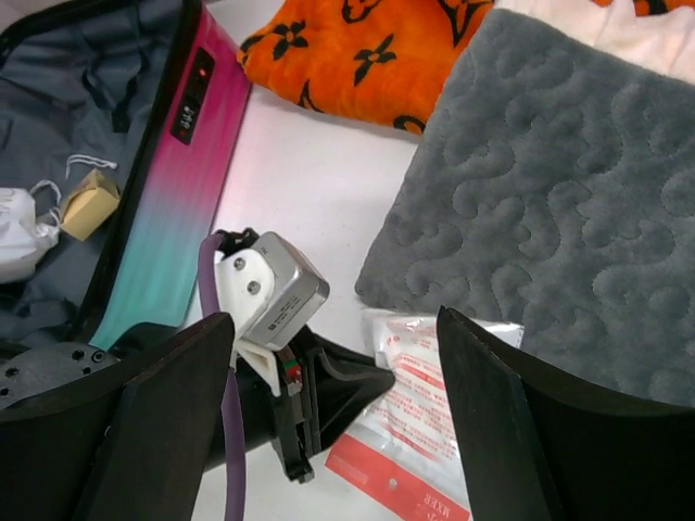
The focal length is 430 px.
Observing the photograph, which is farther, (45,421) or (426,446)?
(426,446)

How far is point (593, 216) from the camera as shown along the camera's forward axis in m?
0.266

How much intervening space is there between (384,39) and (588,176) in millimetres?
229

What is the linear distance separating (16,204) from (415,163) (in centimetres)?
50.1

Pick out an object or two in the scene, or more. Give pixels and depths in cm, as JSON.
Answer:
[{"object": "packet", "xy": [434, 402], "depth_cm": 29.6}]

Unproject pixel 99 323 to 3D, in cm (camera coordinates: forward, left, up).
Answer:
(34.9, 20.5, -5.0)

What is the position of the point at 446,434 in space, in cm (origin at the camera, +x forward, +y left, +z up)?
(29.0, -6.6, -11.6)

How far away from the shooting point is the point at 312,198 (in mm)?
421

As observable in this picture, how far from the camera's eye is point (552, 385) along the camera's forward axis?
80 millimetres

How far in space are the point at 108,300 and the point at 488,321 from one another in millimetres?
299

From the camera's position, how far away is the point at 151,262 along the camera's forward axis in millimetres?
393

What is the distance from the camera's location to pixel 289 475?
0.846 feet

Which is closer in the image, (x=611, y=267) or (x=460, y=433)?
(x=460, y=433)

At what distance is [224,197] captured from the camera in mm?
474

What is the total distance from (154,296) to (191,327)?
308 mm

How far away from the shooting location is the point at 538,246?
0.919 ft

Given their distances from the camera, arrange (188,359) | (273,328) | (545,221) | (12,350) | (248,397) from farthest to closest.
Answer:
(12,350)
(545,221)
(248,397)
(273,328)
(188,359)

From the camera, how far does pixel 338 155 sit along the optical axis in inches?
16.57
